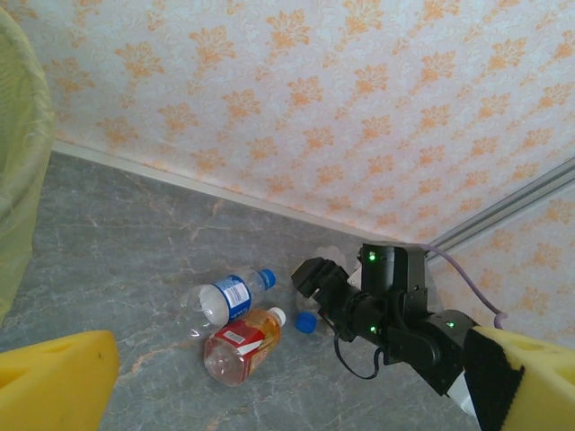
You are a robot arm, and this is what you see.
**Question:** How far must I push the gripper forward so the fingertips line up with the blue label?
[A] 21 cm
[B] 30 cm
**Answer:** B

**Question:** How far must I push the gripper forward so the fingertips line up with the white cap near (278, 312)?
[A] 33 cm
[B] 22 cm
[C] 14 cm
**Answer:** A

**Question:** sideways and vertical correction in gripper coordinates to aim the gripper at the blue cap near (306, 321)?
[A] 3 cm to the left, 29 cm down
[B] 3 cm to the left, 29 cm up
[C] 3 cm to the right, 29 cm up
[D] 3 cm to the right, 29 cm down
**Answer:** D

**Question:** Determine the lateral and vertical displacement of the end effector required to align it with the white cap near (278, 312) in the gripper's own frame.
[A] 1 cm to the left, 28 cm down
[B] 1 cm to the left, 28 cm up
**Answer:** A

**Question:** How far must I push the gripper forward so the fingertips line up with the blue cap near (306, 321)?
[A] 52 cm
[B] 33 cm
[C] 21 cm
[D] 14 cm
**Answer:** B

